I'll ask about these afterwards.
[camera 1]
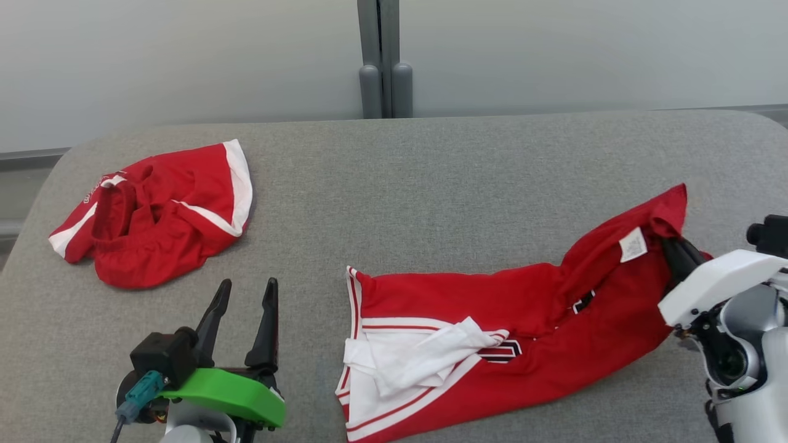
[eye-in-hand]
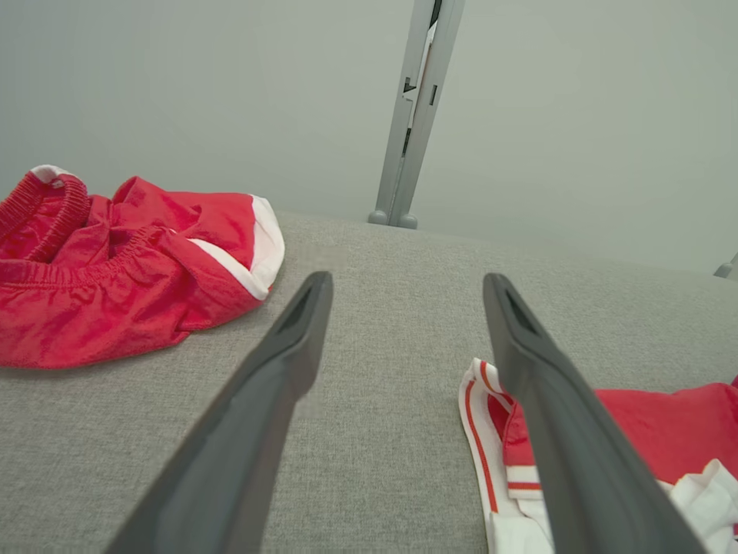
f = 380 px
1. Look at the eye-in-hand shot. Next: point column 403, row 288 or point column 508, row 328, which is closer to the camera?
point column 508, row 328
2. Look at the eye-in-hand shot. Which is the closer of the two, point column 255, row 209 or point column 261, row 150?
point column 255, row 209
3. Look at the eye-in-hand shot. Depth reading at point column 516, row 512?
19.8 centimetres
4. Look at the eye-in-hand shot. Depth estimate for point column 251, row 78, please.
63.6 centimetres
